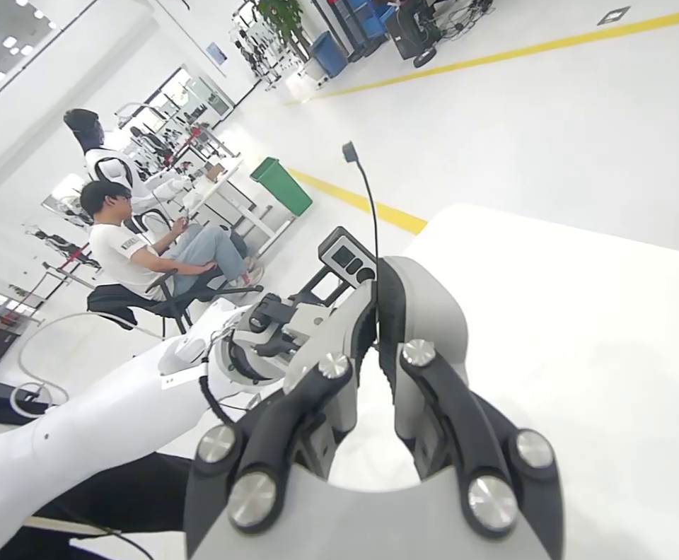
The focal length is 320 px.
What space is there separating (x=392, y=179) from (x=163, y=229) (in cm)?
180.4

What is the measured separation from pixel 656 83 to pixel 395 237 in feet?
4.405

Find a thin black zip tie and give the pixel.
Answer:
(375, 218)

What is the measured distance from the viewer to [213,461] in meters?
0.071

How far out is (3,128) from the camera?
489.4 centimetres

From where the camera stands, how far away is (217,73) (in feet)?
18.529

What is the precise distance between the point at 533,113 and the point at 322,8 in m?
4.243

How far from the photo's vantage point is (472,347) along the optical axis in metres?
0.397

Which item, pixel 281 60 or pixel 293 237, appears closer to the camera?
pixel 293 237

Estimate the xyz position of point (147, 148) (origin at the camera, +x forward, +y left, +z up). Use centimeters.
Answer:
(459.4, 255.4, 179.3)

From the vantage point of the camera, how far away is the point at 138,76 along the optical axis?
17.476ft

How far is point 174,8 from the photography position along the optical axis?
514.5 cm

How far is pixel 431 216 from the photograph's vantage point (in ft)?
5.516

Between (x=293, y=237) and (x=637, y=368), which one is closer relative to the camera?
(x=637, y=368)

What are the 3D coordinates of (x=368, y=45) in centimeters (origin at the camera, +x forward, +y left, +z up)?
(454.2, -44.7, 342.7)

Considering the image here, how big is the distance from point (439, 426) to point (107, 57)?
6.939m

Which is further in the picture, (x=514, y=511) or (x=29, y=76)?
(x=29, y=76)

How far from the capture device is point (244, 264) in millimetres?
2509
